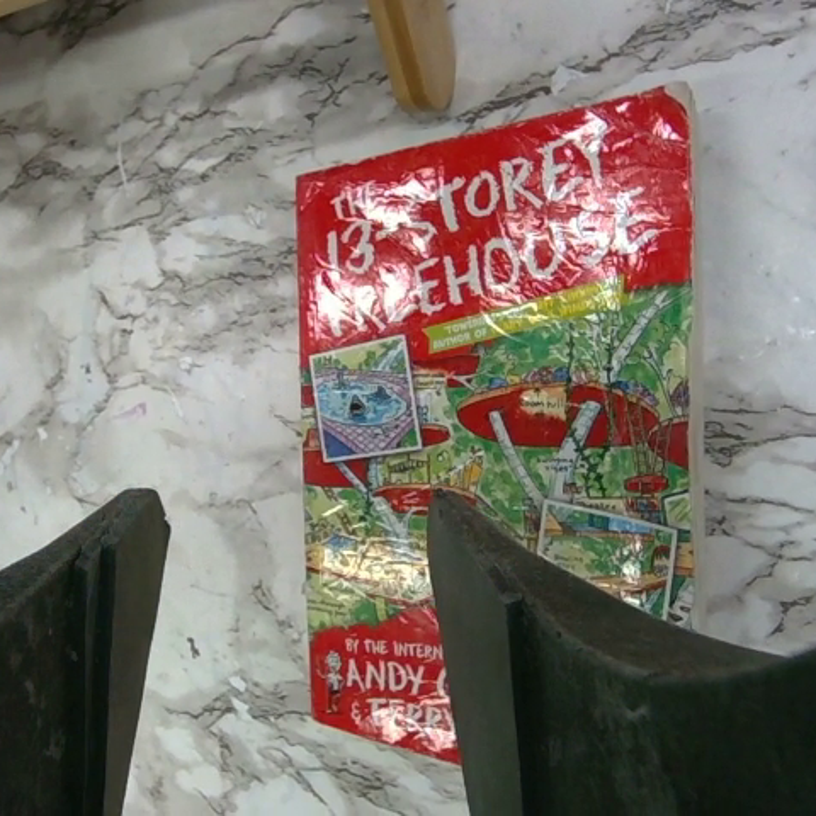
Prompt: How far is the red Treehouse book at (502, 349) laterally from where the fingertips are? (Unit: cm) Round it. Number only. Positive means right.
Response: 6

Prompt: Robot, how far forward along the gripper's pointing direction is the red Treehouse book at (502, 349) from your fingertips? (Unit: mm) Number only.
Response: 77

